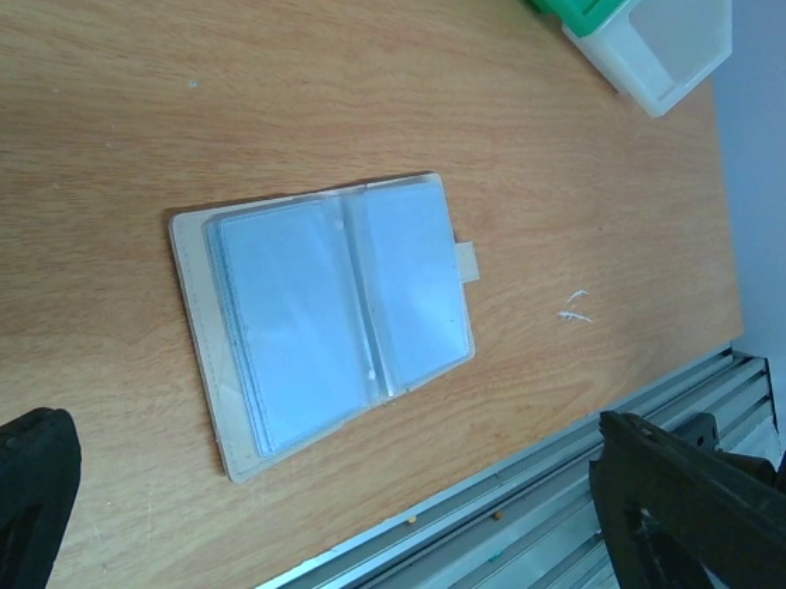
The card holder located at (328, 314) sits 145 mm from the gripper's fingertips.
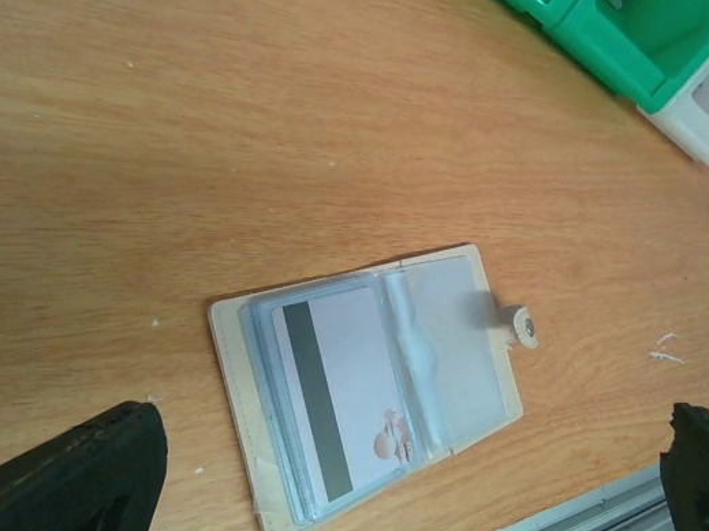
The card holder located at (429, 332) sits 184 mm from the gripper's fingertips.
